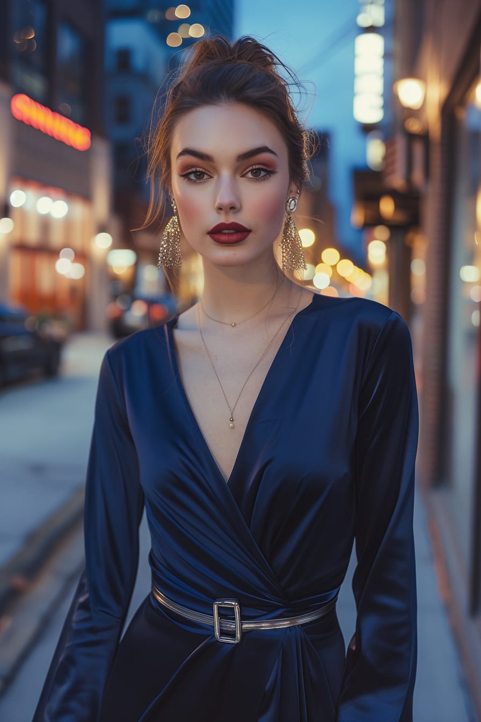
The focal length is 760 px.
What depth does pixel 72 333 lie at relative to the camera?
29.7 metres

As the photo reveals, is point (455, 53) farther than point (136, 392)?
Yes

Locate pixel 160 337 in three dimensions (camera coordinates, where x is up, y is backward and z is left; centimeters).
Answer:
(6, -175, 19)

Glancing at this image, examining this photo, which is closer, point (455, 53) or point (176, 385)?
point (176, 385)

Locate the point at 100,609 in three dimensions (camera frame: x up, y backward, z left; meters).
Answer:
(-0.53, -1.62, 0.30)

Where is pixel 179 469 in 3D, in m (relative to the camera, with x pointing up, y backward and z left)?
(-0.22, -1.54, 0.12)

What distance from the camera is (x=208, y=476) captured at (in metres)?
1.50

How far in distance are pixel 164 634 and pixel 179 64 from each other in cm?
134

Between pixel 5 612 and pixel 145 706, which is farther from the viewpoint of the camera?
pixel 5 612

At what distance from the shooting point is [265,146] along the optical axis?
153cm

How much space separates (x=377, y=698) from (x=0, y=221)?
75.3ft

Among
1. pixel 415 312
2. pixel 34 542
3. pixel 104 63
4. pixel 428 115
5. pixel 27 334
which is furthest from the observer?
pixel 415 312

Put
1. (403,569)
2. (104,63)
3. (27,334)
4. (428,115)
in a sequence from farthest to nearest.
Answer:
(104,63) → (27,334) → (428,115) → (403,569)

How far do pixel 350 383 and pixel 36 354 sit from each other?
13201mm

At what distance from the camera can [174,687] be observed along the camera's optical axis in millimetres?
1486

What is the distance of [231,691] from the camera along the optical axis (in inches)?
58.0

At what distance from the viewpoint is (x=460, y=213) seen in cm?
611

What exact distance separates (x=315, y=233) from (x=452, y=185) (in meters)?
4.70

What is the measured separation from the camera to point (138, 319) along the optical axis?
843 inches

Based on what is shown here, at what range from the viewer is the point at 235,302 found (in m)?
1.71

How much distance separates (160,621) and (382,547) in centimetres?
49

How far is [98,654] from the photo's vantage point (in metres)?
1.58

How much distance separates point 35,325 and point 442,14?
33.1ft
